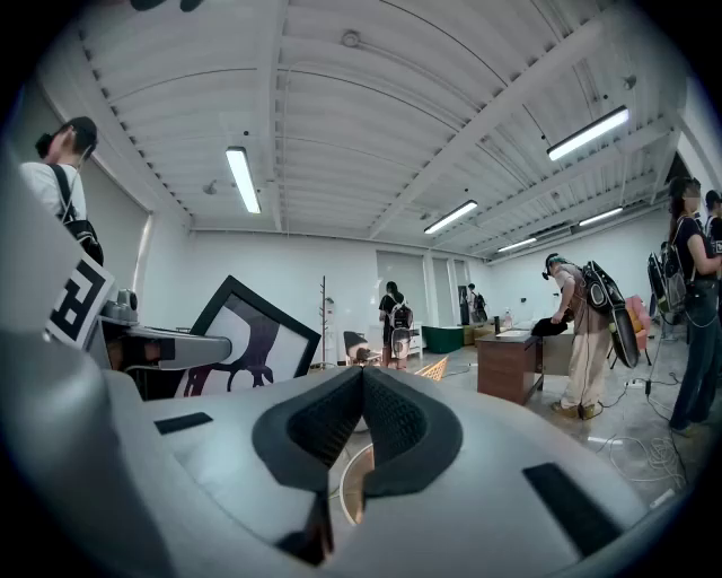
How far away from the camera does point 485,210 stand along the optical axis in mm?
2920

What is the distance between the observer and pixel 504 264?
4.459 m

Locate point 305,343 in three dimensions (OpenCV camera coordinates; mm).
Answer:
(-79, 84, 215)

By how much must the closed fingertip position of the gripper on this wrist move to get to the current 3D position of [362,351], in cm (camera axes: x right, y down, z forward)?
(-1.3, 94.6, 222.1)

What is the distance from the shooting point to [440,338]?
352.9 cm

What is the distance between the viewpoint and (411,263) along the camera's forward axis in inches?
179.15

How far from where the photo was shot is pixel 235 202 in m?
2.349

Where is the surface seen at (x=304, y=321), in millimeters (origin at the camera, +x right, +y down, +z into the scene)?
(-1178, 776, 3195)

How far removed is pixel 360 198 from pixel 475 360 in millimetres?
3586

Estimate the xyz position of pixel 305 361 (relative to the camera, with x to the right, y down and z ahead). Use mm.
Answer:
(-78, 107, 208)

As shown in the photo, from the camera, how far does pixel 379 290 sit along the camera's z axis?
4.020 meters

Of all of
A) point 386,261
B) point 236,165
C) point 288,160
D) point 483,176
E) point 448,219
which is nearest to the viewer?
point 236,165

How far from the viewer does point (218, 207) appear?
7.702 feet

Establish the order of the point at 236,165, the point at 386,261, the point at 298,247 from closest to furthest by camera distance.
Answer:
the point at 236,165 < the point at 298,247 < the point at 386,261

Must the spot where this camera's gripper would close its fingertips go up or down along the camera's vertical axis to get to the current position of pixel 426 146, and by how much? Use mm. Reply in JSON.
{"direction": "up", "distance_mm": 1658}

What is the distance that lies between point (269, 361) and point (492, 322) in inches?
197.51

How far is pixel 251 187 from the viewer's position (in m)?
1.687

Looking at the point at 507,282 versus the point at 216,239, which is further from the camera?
the point at 507,282

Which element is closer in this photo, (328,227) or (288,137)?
(288,137)

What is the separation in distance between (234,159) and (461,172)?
2.812m

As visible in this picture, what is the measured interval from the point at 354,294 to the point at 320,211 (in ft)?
5.963

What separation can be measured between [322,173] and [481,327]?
15.237ft

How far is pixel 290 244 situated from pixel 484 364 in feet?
12.308

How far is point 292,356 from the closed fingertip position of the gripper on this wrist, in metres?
0.133

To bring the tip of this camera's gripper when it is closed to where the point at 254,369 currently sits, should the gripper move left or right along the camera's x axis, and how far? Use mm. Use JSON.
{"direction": "left", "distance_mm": 116}

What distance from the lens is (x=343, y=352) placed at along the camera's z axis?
11.028 feet
